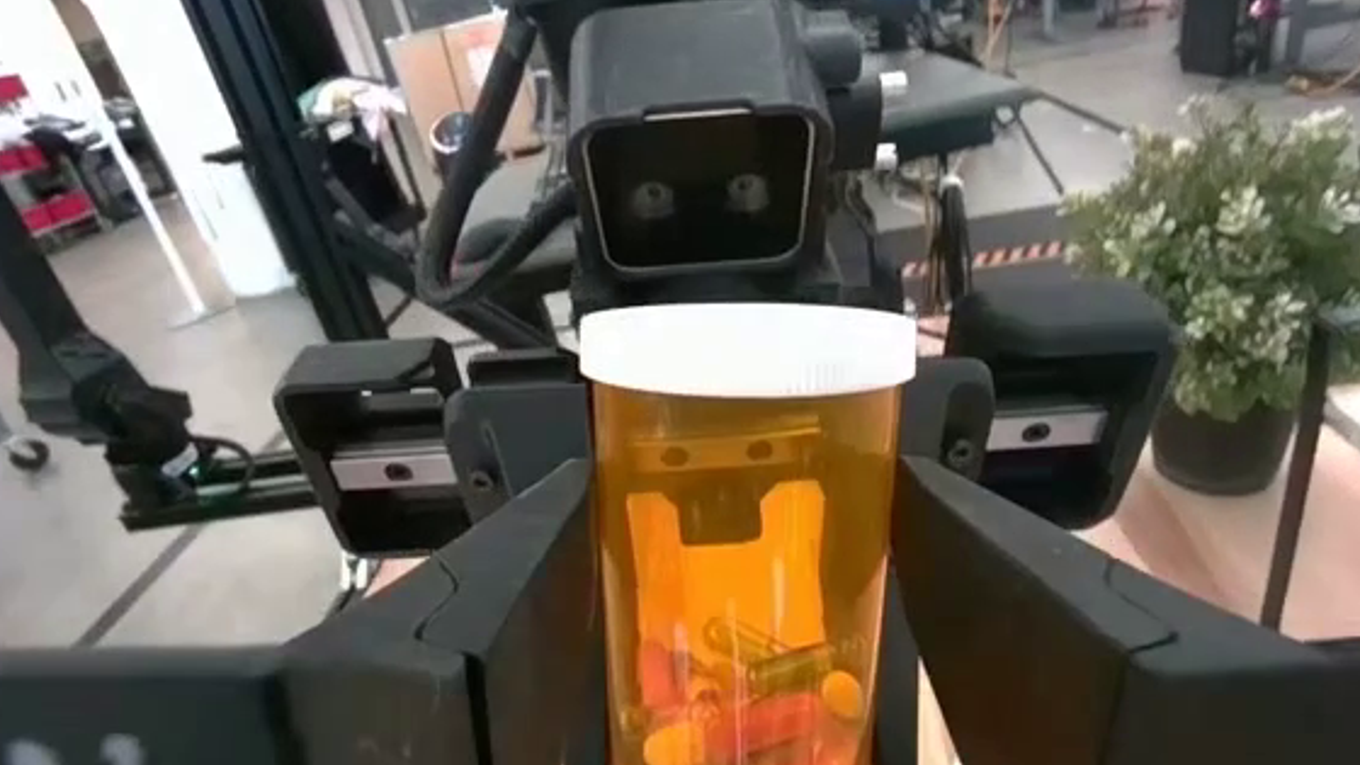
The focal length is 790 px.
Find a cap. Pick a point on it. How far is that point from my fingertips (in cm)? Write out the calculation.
Where the fingertips would meet: at (746, 493), depth ≈ 10.9 cm
Cap: at (693, 350), depth ≈ 9.1 cm
Forward = object depth - fingertip depth = 9.1 - 10.9 = -1.8 cm
Right of the fingertips ≈ -0.8 cm
Down from the fingertips ≈ -1.9 cm
Distance = √(forward² + right² + down²) = √((-1.8)² + (-0.8)² + (-1.9)²) = 2.7 cm
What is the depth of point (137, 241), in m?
5.212
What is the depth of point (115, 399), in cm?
62.4
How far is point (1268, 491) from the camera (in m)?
0.462
